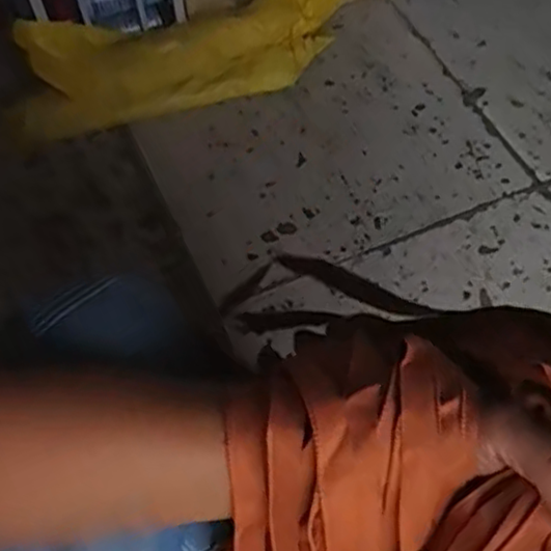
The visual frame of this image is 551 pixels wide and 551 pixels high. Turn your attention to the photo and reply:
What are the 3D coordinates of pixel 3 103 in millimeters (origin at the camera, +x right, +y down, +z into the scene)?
(-410, -260, 1088)

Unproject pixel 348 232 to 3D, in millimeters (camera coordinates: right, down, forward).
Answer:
(100, -59, 1013)

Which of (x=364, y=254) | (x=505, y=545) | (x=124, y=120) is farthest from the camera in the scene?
(x=124, y=120)

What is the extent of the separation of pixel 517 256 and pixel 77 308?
74.2cm

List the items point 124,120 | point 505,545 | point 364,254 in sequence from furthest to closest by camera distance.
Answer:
1. point 124,120
2. point 364,254
3. point 505,545

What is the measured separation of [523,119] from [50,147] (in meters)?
0.712

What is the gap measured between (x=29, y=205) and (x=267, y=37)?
441mm

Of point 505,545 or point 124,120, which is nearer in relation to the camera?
point 505,545

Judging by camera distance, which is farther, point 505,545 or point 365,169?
point 365,169

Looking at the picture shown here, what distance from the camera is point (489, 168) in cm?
106.9

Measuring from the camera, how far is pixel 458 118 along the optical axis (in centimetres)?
111.4

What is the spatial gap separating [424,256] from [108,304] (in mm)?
671

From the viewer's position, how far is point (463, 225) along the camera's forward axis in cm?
102.0

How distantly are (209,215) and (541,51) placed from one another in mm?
588

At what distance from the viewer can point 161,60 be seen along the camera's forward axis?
1.070m

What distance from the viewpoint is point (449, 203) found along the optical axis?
1.037m

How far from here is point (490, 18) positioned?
1212 mm

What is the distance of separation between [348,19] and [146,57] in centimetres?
34.7

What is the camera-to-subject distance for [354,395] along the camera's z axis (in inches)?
12.34

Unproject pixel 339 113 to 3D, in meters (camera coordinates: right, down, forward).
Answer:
(0.098, -0.247, 1.120)

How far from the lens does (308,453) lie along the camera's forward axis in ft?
1.019

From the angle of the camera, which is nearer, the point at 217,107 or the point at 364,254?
the point at 364,254

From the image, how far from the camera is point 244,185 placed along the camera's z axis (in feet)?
3.491
